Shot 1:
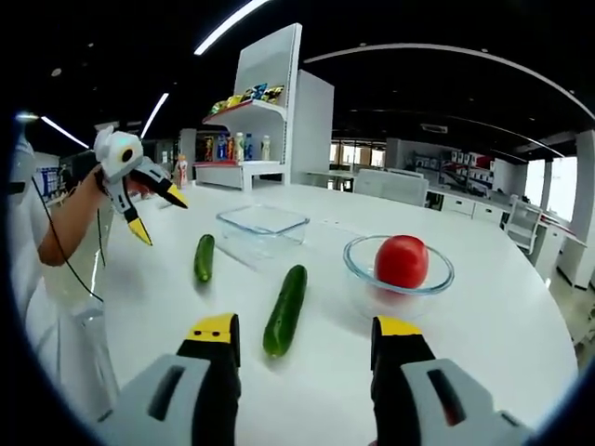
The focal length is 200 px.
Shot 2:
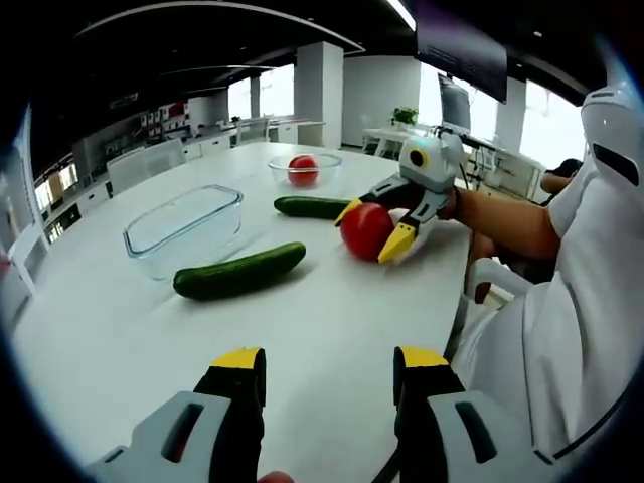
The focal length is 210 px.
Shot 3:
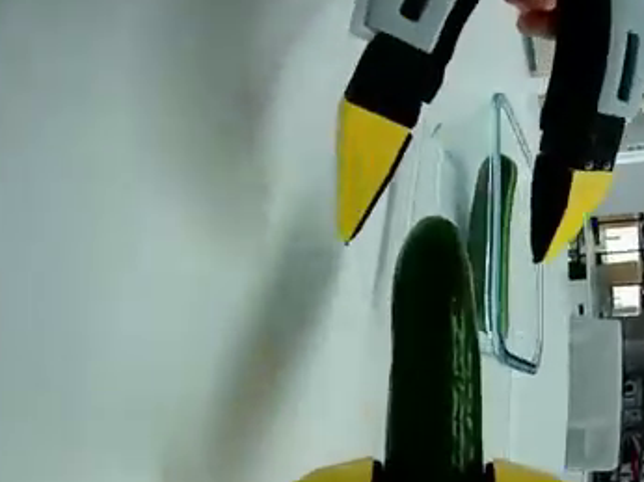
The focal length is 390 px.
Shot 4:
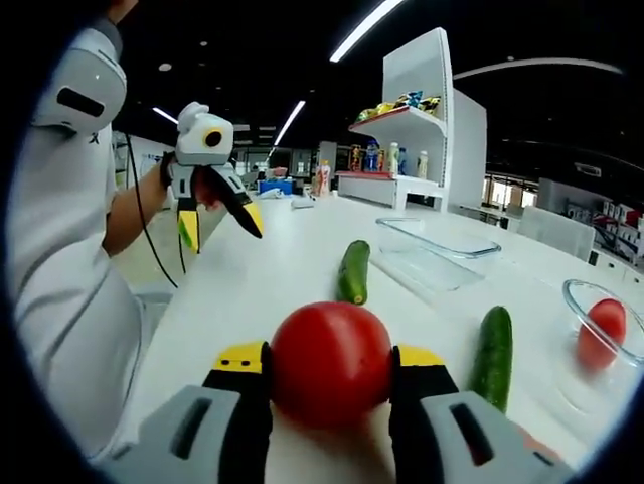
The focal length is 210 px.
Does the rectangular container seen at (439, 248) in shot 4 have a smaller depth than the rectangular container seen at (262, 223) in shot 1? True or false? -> True.
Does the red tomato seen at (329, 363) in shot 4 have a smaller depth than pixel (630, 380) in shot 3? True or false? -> True.
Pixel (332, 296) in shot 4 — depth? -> 23 cm.
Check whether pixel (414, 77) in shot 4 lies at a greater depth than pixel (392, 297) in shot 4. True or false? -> True.
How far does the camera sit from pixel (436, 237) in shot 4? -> 52 cm.
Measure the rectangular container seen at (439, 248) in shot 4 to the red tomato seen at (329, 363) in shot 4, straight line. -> 21 cm.
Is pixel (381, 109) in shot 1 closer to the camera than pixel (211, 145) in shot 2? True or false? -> False.
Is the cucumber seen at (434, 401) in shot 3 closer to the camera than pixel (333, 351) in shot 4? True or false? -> False.
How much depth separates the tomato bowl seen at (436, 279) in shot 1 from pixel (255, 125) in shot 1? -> 106 cm.
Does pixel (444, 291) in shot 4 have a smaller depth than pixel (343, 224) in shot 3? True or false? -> False.
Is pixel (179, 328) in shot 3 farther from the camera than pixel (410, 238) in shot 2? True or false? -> False.
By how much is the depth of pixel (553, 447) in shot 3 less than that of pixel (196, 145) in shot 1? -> 502 cm.
